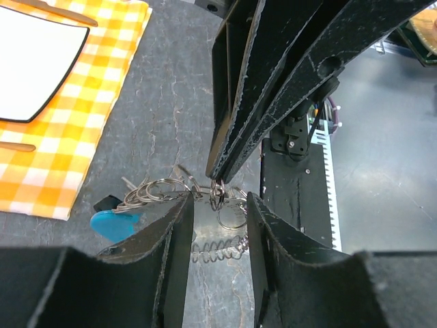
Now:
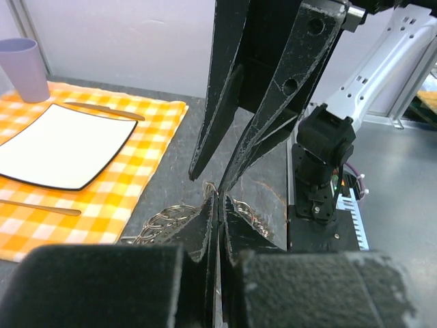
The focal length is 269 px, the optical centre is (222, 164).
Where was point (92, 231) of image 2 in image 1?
[53, 170]
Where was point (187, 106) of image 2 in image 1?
[150, 9]
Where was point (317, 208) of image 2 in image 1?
[291, 143]
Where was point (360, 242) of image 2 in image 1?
[327, 176]
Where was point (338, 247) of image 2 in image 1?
[307, 183]
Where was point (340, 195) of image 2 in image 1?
[315, 129]
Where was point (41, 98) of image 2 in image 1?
out of view
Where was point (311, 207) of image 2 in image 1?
[286, 141]
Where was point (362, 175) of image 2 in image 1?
[338, 107]
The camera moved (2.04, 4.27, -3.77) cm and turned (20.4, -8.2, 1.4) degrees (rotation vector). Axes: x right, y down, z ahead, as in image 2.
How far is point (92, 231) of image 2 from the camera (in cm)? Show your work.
Same point in image 1: (53, 170)
Lens distortion: small
With the camera's turn undone = (53, 170) rotated by (-20.4, 8.2, -1.4) degrees = (94, 270)
Shift in y = 270 - 231 = 39 px
Pixels from centre = 270 - 164 = 106 px
Depth = (focal length * move down - pixels from centre * move ahead) / shift = (269 * 4.27 - 106 * (-3.77)) / 39 = (1148.63 - (-399.62)) / 39 = 1548.25 / 39 = 39.7 cm
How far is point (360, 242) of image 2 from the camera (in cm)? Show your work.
Same point in image 1: (327, 176)
Lens distortion: small
With the camera's turn undone = (327, 176) rotated by (-20.4, 8.2, -1.4) degrees = (388, 279)
Shift in y = 279 - 242 = 37 px
Pixels from centre = 279 - 164 = 115 px
Depth = (focal length * move down - pixels from centre * move ahead) / shift = (269 * 4.27 - 115 * (-3.77)) / 37 = (1148.63 - (-433.55)) / 37 = 1582.18 / 37 = 42.8 cm
